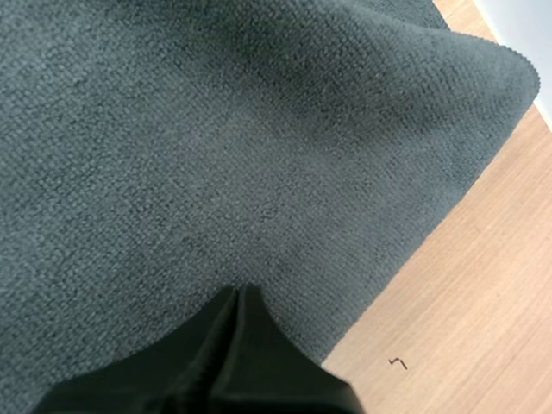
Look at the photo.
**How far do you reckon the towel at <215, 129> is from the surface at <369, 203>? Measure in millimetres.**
65 mm.

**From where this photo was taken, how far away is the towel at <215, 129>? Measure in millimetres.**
118 mm.

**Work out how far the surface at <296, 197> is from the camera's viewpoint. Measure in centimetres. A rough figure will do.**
12 cm.

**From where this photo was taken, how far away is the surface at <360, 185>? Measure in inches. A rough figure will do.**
5 in.

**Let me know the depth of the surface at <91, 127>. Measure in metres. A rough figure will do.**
0.11 m.

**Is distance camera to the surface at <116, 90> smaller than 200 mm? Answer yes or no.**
Yes.

